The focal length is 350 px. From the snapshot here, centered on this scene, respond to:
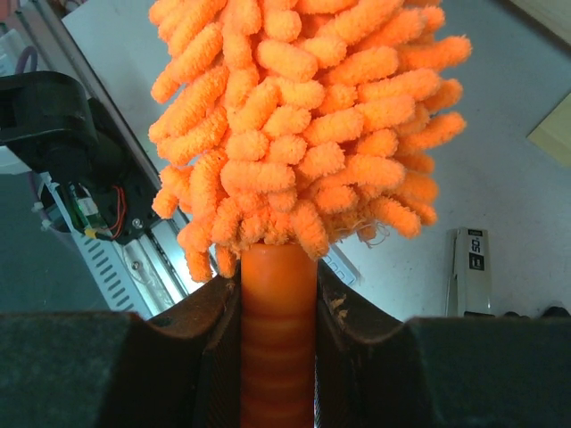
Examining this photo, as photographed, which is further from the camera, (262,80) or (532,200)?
(532,200)

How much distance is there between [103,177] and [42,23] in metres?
0.303

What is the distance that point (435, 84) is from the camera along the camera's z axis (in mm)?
83

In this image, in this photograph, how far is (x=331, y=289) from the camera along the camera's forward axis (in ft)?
0.331

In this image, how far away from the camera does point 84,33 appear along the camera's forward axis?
0.500 m

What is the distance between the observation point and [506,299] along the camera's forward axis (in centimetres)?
34.9

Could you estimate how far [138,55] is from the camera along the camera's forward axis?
47.7 centimetres

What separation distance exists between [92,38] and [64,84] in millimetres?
226

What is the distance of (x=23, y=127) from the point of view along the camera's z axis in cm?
29.9

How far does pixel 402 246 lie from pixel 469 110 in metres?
0.173

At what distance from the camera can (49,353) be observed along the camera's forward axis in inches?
1.29

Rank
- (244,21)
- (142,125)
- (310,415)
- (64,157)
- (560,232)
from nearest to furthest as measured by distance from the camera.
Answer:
1. (244,21)
2. (310,415)
3. (64,157)
4. (560,232)
5. (142,125)

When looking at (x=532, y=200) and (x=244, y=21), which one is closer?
(x=244, y=21)

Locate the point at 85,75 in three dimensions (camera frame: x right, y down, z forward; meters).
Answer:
(-0.275, -0.197, 0.483)

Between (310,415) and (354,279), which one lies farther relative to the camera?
(354,279)

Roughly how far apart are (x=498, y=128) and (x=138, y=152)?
1.385ft

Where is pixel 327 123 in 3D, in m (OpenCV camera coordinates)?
(0.010, -0.022, 0.082)

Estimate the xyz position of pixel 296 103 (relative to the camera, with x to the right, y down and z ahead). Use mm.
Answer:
(3, -27, 83)

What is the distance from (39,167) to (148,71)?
203 mm

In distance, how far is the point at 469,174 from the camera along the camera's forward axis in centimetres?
37.8

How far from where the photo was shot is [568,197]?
0.359 m

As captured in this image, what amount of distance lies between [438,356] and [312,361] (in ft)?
0.243

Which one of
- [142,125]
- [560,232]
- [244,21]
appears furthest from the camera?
[142,125]
